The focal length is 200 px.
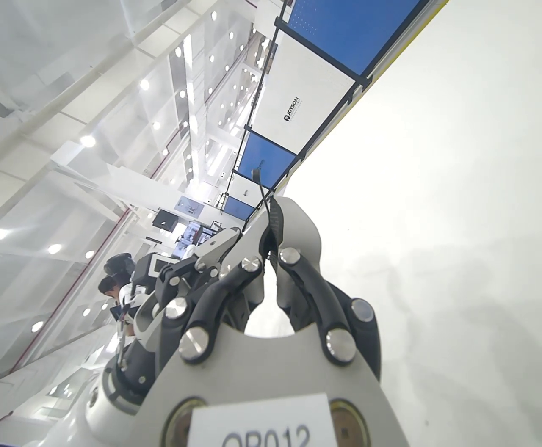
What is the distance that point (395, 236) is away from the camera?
0.556 ft

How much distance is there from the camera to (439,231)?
13.8 cm

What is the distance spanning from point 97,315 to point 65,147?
554.2 centimetres

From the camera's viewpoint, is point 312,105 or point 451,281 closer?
point 451,281

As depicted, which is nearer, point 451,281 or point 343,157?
point 451,281

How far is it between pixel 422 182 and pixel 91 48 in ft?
26.64

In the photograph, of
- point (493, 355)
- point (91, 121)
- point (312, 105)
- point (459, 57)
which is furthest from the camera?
point (91, 121)

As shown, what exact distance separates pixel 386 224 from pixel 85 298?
9.18m

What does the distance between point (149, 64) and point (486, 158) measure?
796.8cm

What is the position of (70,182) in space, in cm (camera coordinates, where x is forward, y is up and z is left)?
(527.3, 92.0, 572.1)

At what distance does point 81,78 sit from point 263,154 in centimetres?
570.1

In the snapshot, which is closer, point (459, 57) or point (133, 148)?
point (459, 57)

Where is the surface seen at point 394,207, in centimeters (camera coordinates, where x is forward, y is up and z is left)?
(18.4, 0.8, -11.6)

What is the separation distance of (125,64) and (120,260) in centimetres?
671.0

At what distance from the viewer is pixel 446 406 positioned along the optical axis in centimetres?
9.6

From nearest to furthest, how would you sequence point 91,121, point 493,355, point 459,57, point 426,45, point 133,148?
point 493,355 < point 459,57 < point 426,45 < point 91,121 < point 133,148

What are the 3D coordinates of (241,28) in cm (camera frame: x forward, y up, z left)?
(790.3, 781.3, 136.9)

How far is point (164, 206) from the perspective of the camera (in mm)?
5474

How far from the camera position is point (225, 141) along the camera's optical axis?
26.246ft

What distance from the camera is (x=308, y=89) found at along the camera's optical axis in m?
2.28

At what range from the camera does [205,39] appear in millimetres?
6955

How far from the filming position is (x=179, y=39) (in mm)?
5974

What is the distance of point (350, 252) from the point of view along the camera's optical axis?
21.5cm
